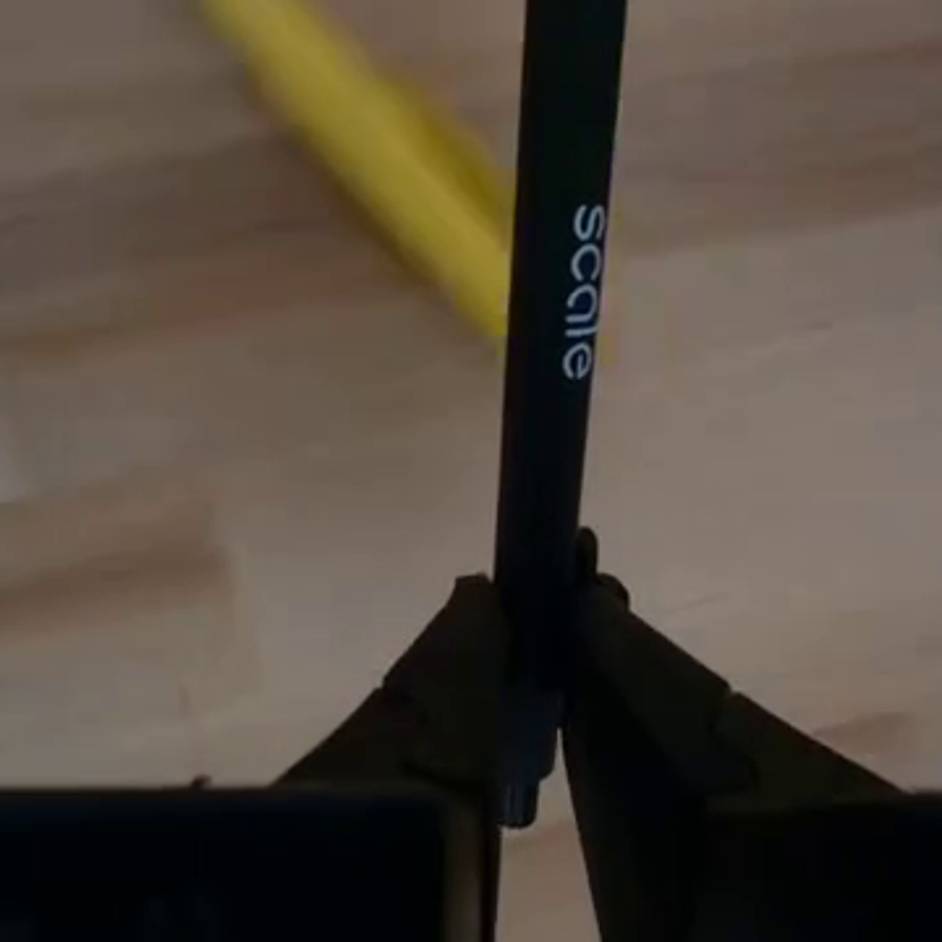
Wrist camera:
To make the yellow pen near x=370, y=160's bounding box enclose the black pen near x=553, y=289 as well, do you extend it on the right or left side?
right
Suppose a bug flipped the camera feed horizontally. Would the black pen near x=553, y=289 then show up to the right or left of the yellow pen near x=370, y=160?
left
First claim: the yellow pen near x=370, y=160 is nearer the camera than the black pen near x=553, y=289. Second claim: the black pen near x=553, y=289 is nearer the camera than the yellow pen near x=370, y=160. Which is true, the first claim or the second claim?
the second claim
